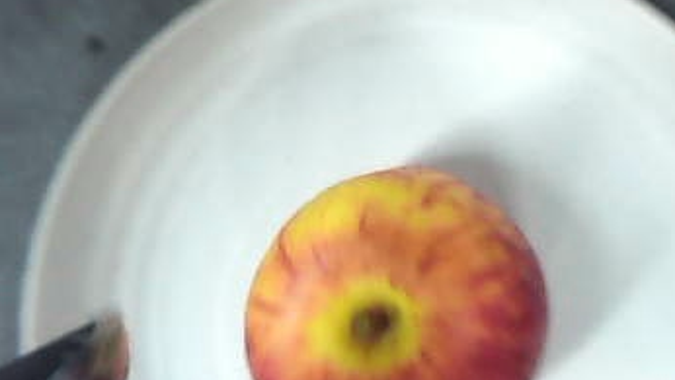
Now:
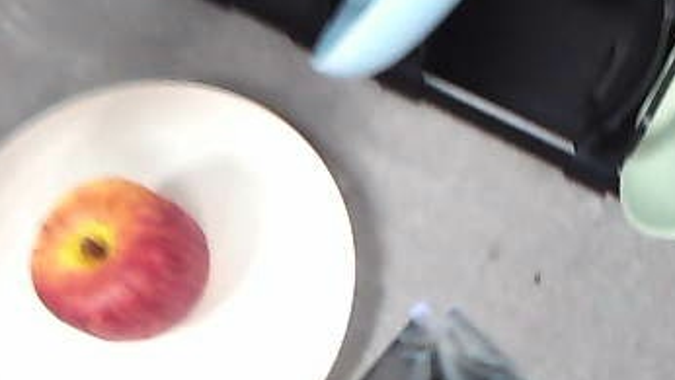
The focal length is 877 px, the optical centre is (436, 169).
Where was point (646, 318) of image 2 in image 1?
out of view
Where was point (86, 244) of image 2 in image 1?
[366, 316]
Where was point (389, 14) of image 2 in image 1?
out of view
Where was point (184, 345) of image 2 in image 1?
out of view
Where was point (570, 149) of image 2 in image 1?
out of view
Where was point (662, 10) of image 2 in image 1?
out of view
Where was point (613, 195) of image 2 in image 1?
out of view
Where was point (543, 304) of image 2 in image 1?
out of view
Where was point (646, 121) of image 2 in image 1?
out of view
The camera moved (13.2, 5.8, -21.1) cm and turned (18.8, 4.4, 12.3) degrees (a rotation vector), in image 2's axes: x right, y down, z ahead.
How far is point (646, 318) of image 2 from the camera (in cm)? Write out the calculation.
In image 1: out of view, so can't triangulate
Depth by eye ≈ 42.3 cm
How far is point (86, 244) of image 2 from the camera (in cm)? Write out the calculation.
In image 1: (366, 316)
Lens distortion: small
With the camera's turn undone = (366, 316) rotated by (-18.8, -4.4, -12.3) degrees = (356, 664)
Parallax in y = 664 − 244 = 420 px
Pixels from centre = 664 − 169 = 495 px
Depth = (focal length × move down − pixels from centre × move ahead) ÷ parallax = (877 × 5.8 − 495 × (-21.1)) ÷ 420 = (5086.6 − (-10444.5)) ÷ 420 = 15531.1 ÷ 420 = 37.0 cm
